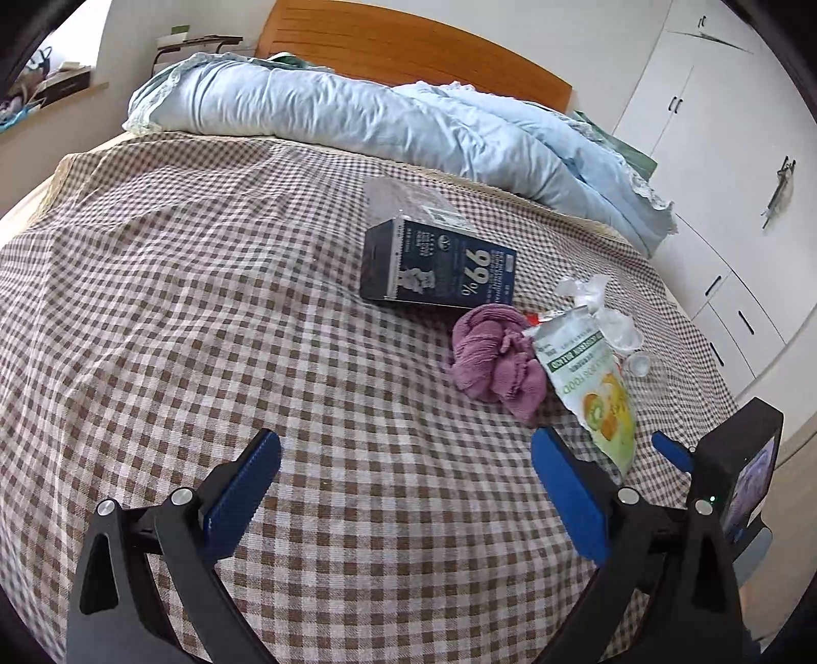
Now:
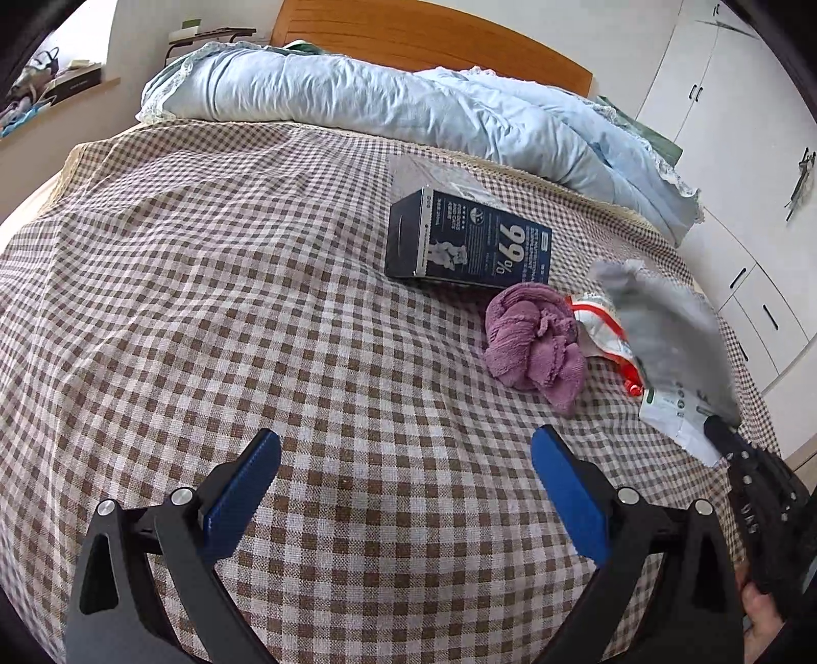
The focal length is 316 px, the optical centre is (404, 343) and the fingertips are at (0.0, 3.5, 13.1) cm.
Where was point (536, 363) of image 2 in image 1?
[499, 377]
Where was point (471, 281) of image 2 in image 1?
[438, 303]
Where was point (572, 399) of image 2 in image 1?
[533, 409]
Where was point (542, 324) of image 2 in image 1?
[505, 342]
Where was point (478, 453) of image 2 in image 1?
[442, 459]
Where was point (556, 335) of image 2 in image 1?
[518, 352]
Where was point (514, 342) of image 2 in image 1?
[479, 359]
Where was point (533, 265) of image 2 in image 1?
[497, 286]
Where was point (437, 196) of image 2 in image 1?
[407, 225]
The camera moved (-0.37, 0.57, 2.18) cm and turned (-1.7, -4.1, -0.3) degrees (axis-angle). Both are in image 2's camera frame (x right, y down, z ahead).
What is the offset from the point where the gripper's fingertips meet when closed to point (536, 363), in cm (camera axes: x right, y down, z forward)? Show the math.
Match in image 1: (499, 377)
Lens distortion: too large to triangulate
Depth ≈ 19.9 cm
Right of the camera ≈ 8.9 cm
Down from the camera ≈ 1.3 cm
From the fingertips = (right, down, depth) − fingertips = (8.9, 1.3, 19.9) − (0.0, 3.5, 13.1) = (8.9, -2.2, 6.8) cm
Between the fingers? no
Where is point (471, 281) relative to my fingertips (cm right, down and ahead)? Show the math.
Match in image 1: (438, 303)
Lens distortion: too large to triangulate
Depth ≈ 21.6 cm
Right of the camera ≈ 4.7 cm
Down from the camera ≈ -4.4 cm
From the fingertips = (right, down, depth) − fingertips = (4.7, -4.4, 21.6) − (0.0, 3.5, 13.1) = (4.7, -7.9, 8.5) cm
Between the fingers? no
